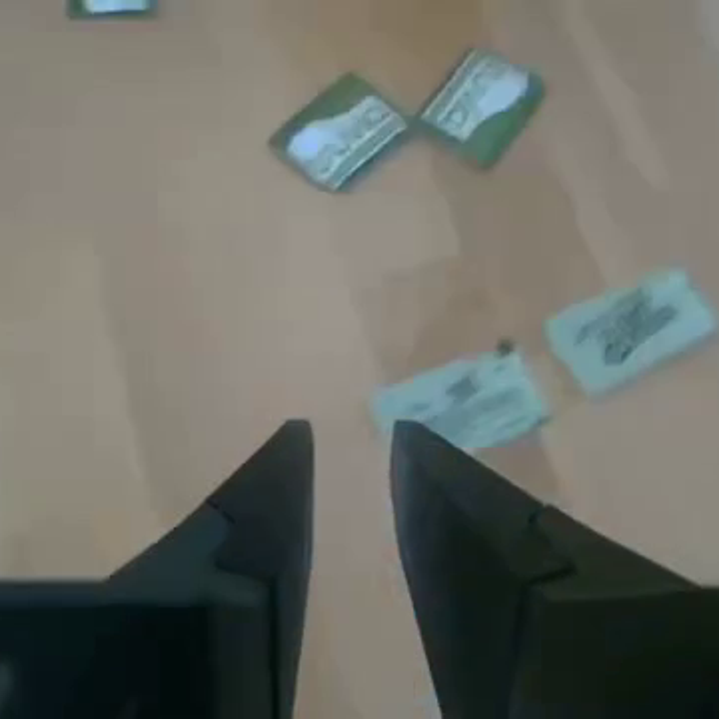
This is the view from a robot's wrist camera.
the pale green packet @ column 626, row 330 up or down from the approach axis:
Down.
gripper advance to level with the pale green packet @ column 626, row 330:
0.14 m.
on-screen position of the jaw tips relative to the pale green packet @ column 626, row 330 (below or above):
Below.
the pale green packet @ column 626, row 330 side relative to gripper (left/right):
Right.
